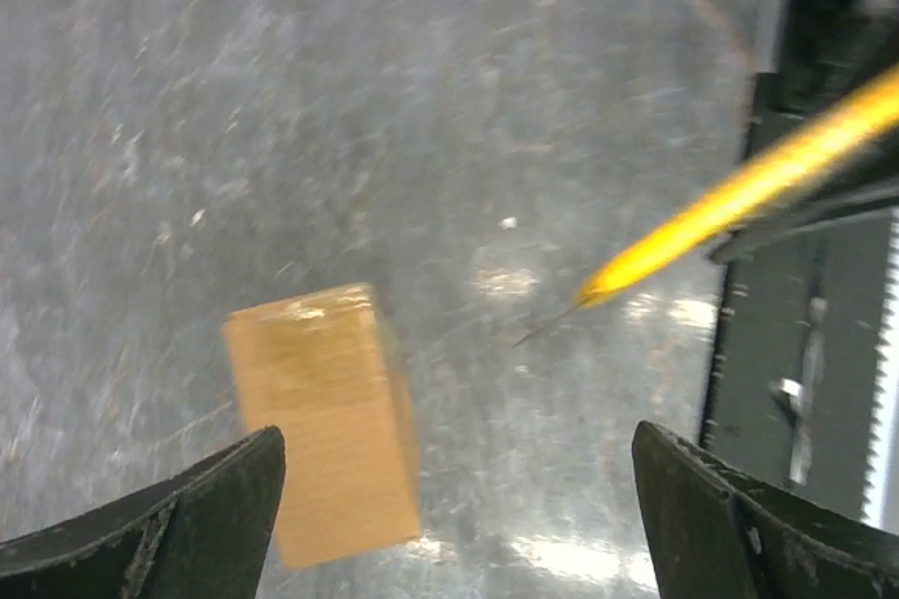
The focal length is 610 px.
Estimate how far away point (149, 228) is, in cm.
39.3
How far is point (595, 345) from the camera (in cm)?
40.8
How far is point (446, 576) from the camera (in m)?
0.394
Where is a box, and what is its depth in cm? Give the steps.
Position in the image: (315, 357)
Endpoints: (298, 296), (362, 552)
Size in pixels = √((362 − 298)² + (552 − 296)²) = 264 px
Real size ≈ 9.3 cm
Depth = focal length × real size / size in pixels = 610 × 9.3 / 264 = 21.5 cm
